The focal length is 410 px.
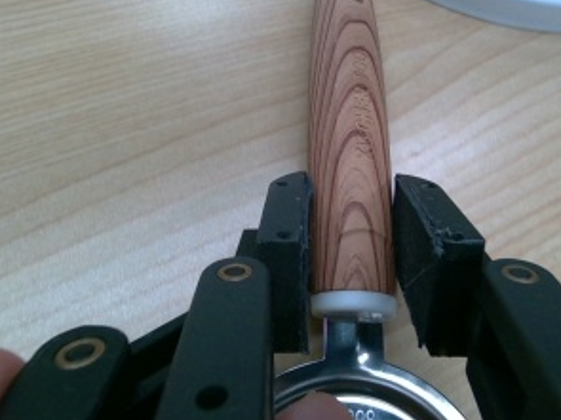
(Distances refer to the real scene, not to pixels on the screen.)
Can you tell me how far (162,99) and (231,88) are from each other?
0.021 metres

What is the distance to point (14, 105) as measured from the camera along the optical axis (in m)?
0.122

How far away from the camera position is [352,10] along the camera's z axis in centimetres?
11.0

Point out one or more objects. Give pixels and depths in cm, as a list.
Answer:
- wooden-handled utensil [350,147]: 9.2 cm

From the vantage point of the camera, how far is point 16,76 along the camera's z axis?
4.92 inches

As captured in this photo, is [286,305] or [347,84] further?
[347,84]

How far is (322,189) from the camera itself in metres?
0.092

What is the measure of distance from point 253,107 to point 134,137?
0.117ft

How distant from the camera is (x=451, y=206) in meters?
0.079

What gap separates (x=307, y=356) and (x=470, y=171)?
0.077 meters

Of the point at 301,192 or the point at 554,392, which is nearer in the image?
the point at 554,392

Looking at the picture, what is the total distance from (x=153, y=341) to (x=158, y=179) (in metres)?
0.058

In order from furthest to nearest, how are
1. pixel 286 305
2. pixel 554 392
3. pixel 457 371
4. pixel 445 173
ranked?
pixel 445 173 > pixel 457 371 > pixel 286 305 > pixel 554 392

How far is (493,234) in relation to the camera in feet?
0.383

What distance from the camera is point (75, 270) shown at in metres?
0.107

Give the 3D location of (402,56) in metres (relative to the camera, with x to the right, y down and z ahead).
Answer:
(0.042, -0.053, 0.138)

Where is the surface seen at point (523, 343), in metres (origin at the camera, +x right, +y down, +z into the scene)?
(0.033, 0.018, 0.054)

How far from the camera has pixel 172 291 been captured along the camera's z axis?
0.348 feet
